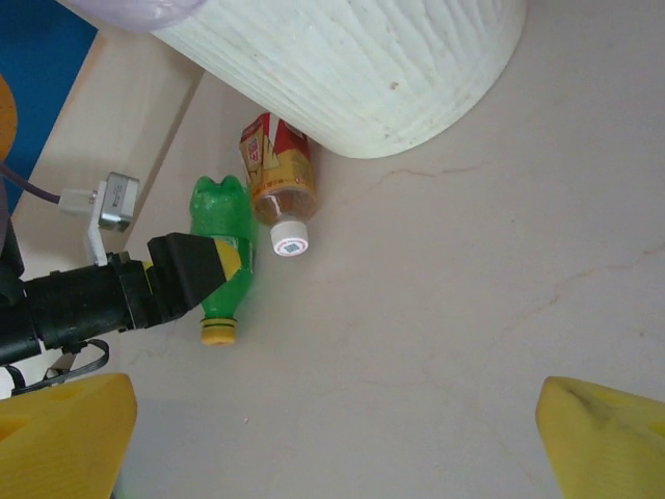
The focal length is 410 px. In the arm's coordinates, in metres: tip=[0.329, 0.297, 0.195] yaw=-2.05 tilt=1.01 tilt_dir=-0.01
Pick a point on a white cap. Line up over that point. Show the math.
White cap: at (289, 239)
Where the gripper would land: (522, 409)
Error right in the picture ≈ -0.149 m
Error up in the picture ≈ 0.129 m
Picture right, in the arm's axes = (cos(yaw), sin(yaw)) = (cos(-2.05), sin(-2.05)) = (-0.461, -0.887)
Picture up, in the arm's axes = (-sin(yaw), cos(yaw)) = (0.887, -0.461)
Move = error right × picture right + error up × picture up = -0.149 × (-0.461, -0.887) + 0.129 × (0.887, -0.461) = (0.183, 0.073) m
Goal = tip + move = (0.329, 0.297) + (0.183, 0.073) = (0.512, 0.370) m
Length of the move = √(0.183² + 0.073²) = 0.197 m
Already lined up (within 0.02 m)? 0.197 ≥ 0.02, so no
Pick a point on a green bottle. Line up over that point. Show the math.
Green bottle: at (220, 207)
Where the gripper would land: (522, 409)
Error right in the picture ≈ -0.230 m
Error up in the picture ≈ 0.179 m
Picture right, in the arm's axes = (cos(yaw), sin(yaw)) = (cos(-2.05), sin(-2.05)) = (-0.461, -0.887)
Picture up, in the arm's axes = (-sin(yaw), cos(yaw)) = (0.887, -0.461)
Move = error right × picture right + error up × picture up = -0.230 × (-0.461, -0.887) + 0.179 × (0.887, -0.461) = (0.265, 0.121) m
Goal = tip + move = (0.329, 0.297) + (0.265, 0.121) = (0.594, 0.418) m
Length of the move = √(0.265² + 0.121²) = 0.291 m
Already lined up (within 0.02 m)? 0.291 ≥ 0.02, so no
